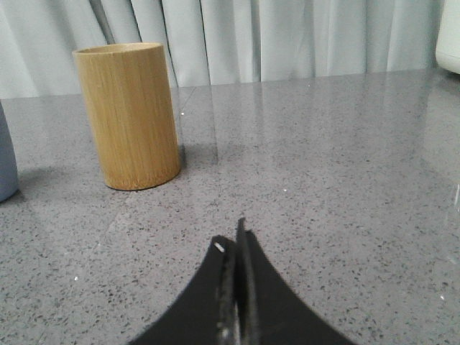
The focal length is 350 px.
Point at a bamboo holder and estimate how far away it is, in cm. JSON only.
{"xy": [123, 77], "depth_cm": 30.1}
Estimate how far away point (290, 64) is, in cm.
72.0
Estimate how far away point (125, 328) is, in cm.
19.9
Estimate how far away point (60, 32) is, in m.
0.715
